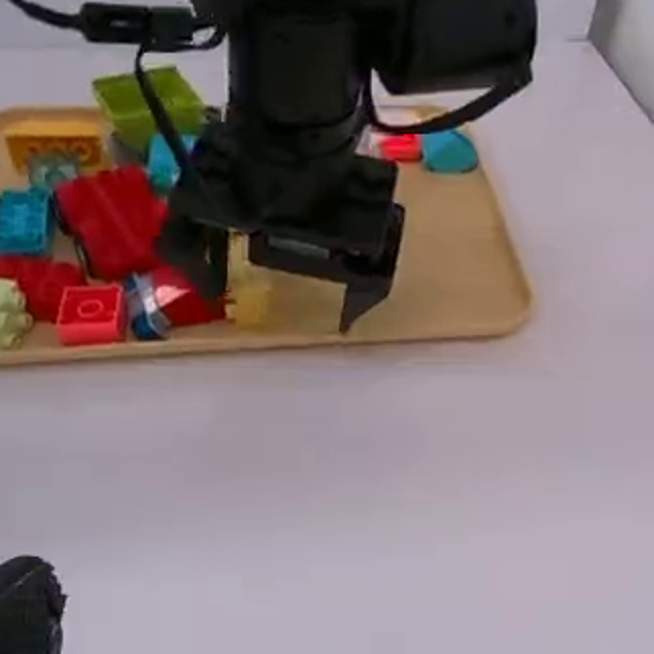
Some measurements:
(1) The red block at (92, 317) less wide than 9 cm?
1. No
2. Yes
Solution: 2
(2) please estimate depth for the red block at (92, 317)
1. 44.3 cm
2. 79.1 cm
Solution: 1
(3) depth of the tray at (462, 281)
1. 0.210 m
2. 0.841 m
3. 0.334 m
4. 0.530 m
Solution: 4
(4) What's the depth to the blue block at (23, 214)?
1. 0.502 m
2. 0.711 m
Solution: 1
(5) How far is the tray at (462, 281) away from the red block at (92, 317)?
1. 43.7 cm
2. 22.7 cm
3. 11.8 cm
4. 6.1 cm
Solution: 2
